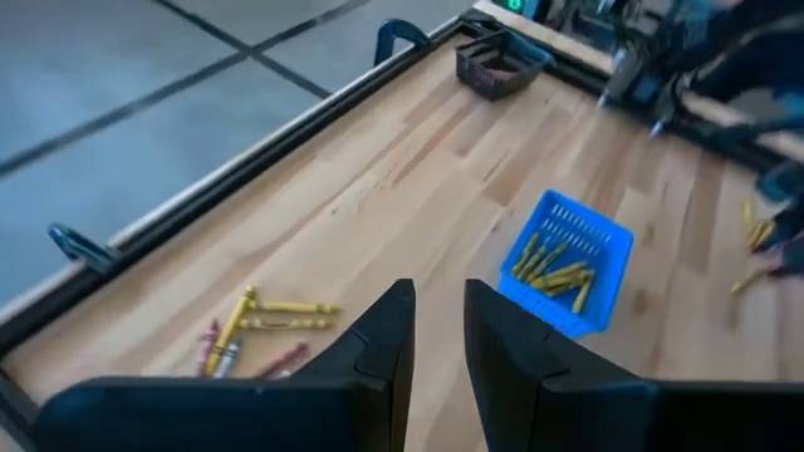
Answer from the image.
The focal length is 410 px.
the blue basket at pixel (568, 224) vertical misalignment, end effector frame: Down 111 mm
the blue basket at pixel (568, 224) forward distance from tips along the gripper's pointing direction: 382 mm
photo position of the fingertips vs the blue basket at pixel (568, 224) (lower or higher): Lower
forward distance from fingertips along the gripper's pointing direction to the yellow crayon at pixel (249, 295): 265 mm
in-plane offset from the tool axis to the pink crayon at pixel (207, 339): Left 195 mm; down 170 mm
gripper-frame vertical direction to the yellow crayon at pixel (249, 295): Down
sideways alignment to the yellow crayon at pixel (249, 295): Left 168 mm
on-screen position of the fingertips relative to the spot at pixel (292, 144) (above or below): Below
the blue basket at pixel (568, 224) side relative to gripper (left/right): Right
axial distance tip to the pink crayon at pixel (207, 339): 223 mm
